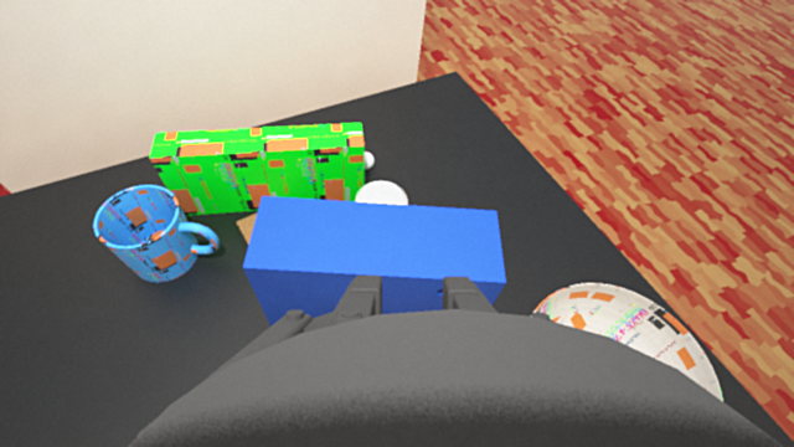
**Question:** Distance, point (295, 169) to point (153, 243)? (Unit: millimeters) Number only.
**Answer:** 175

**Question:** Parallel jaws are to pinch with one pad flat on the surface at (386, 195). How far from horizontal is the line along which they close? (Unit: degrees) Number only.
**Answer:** 90

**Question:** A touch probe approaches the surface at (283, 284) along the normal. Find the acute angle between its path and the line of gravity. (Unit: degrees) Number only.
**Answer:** 90

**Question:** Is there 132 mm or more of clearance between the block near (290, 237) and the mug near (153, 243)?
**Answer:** nope

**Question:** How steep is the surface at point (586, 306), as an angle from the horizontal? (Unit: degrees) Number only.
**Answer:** 60

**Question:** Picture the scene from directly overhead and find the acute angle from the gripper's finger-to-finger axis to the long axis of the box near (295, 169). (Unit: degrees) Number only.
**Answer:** 9

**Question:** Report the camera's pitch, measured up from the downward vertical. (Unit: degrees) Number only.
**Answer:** 35

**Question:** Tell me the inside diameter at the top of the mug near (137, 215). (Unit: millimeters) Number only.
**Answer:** 79

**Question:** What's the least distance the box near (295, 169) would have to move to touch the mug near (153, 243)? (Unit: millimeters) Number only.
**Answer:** 17

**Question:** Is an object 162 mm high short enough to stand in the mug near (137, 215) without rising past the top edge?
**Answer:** nope

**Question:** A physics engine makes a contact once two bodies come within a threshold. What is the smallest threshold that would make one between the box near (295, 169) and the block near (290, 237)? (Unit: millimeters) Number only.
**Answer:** 114

